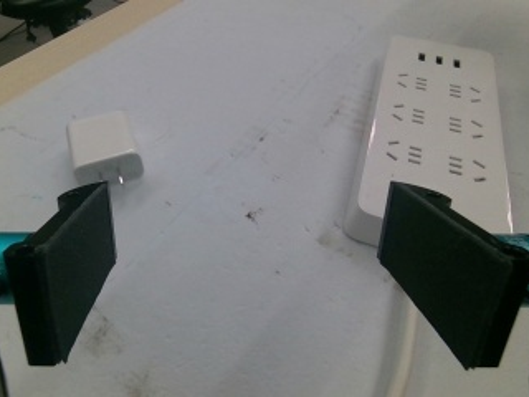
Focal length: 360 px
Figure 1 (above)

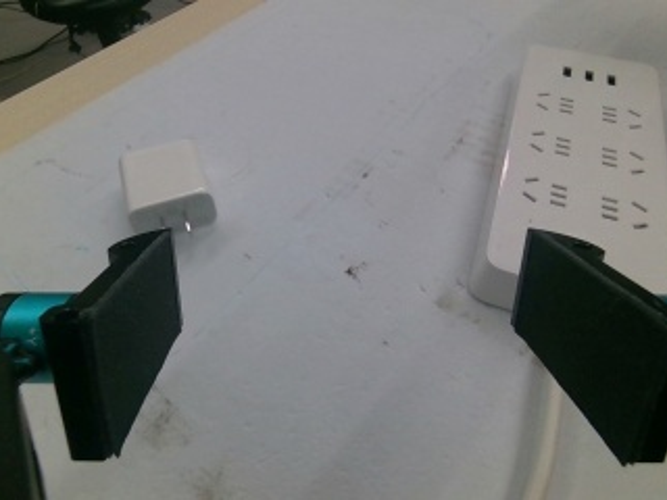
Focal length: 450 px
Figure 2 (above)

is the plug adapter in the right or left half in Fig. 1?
left
